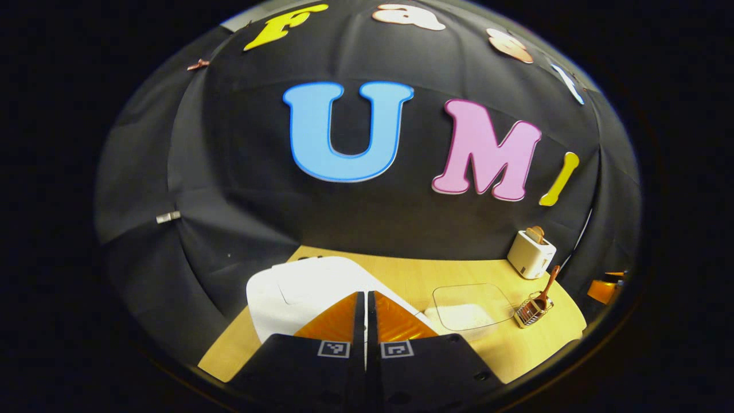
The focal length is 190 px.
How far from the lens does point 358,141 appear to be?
1.424 ft

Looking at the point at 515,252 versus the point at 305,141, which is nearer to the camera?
the point at 305,141

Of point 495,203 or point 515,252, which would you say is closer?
point 495,203

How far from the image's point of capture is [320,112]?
1.296ft

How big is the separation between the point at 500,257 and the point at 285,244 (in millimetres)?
945

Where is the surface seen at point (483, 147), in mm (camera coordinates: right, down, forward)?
(321, -201, 402)

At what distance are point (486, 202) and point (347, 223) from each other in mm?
461

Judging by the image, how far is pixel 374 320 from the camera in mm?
94

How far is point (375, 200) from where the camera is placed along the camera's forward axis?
0.529m

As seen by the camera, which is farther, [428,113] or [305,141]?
[305,141]

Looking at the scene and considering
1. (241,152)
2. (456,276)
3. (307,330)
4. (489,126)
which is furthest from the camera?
(456,276)

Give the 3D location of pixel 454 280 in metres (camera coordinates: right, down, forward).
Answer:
(0.317, 0.279, 0.569)

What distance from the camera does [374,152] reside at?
44.6 cm

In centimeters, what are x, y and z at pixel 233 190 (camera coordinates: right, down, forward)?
(-48.0, -8.8, 53.2)

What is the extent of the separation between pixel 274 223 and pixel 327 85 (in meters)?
0.542

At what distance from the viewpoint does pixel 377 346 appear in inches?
2.65

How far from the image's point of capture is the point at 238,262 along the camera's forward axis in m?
0.599

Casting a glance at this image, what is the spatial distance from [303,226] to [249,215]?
22.6 cm

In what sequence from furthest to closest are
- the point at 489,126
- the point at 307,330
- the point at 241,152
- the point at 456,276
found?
the point at 456,276 > the point at 241,152 > the point at 489,126 > the point at 307,330

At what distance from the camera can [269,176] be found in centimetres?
50.2

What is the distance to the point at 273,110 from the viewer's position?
0.391 meters

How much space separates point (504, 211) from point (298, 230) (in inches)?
28.92

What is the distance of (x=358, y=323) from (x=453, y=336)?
0.055 metres
